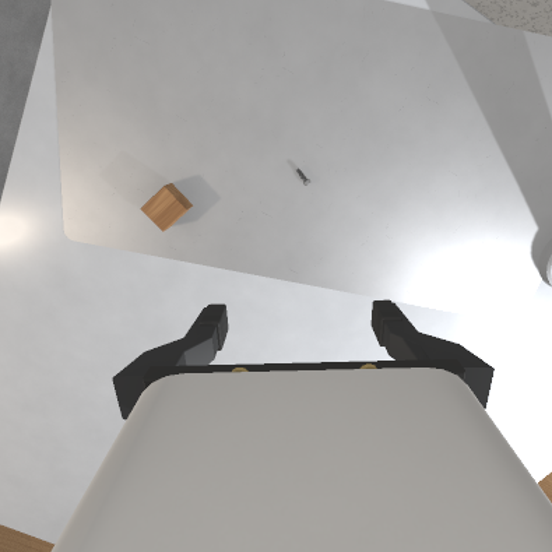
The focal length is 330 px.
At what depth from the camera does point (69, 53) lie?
0.379 metres

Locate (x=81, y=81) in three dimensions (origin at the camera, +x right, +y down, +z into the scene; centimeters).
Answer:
(-22.4, -22.7, 38.9)

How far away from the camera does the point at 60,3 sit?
35.9cm

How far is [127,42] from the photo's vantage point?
36.8 centimetres

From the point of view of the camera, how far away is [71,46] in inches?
14.78

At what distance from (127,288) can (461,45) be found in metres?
0.517

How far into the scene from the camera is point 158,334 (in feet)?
1.719

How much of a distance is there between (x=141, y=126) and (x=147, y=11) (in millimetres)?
118

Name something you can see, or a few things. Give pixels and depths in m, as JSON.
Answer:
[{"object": "block", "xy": [166, 207], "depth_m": 0.414}]

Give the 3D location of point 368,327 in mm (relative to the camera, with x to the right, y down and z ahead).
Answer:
(137, 74, 488)

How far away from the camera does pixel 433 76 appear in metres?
0.352

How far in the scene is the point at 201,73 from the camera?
14.70 inches

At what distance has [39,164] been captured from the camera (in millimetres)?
434
